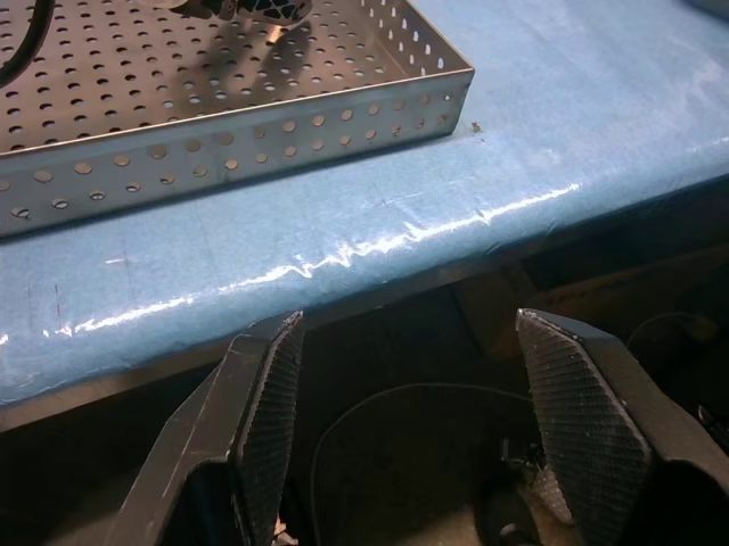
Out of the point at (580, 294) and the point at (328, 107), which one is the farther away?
The point at (580, 294)
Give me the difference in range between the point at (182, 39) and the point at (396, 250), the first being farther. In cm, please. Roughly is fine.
Around 7 centimetres
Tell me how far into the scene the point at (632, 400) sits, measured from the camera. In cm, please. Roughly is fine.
Around 7 centimetres
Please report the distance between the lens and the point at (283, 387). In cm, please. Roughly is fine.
Around 8 centimetres
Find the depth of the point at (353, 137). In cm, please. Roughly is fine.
Around 25 centimetres
